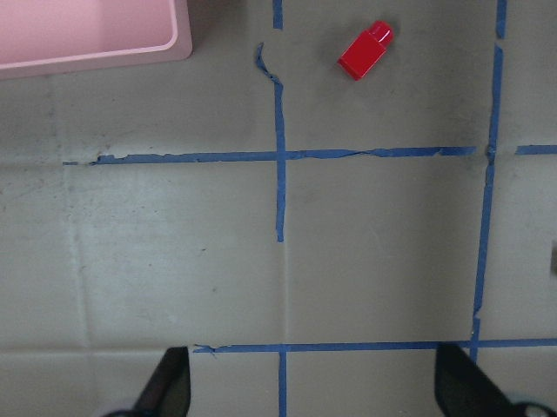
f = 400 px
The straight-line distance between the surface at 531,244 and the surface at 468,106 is 182 mm.
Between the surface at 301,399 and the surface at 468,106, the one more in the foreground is the surface at 468,106.
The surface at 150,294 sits 496 mm from the camera.
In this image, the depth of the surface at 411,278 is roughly 488 mm.
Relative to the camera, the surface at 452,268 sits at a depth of 485 mm.
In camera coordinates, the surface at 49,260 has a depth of 488 mm.
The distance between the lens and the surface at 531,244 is 478 mm.
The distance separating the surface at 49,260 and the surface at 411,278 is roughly 438 mm.
